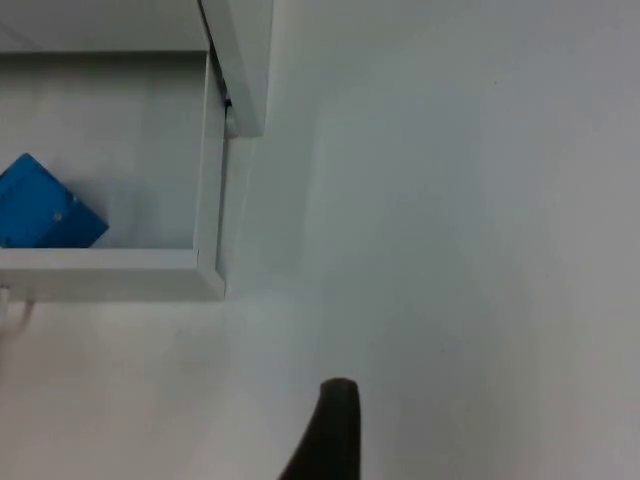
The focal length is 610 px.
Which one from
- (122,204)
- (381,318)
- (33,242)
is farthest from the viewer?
(122,204)

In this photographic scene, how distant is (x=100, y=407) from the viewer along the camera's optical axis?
0.377 m

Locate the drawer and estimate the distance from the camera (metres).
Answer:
(100,273), 0.337 metres

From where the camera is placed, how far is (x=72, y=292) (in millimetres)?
383

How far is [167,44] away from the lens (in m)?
0.375

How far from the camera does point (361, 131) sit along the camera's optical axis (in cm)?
45.1

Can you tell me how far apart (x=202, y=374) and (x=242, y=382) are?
2.6 cm

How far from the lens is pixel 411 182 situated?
0.431m

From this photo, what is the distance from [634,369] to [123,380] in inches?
12.29

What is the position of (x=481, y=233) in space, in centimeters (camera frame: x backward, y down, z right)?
(-41.2, -1.6, 11.0)

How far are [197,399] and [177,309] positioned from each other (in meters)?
0.061

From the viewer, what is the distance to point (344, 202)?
427 mm

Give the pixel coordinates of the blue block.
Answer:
(44, 212)

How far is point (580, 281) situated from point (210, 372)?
24.3 centimetres

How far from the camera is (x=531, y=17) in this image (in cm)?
48.7

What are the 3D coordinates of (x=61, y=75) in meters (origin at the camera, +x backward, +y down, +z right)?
(-0.467, -0.138, -0.195)

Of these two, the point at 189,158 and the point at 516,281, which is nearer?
the point at 516,281

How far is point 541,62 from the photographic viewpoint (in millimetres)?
468

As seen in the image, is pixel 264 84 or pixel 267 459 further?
pixel 264 84
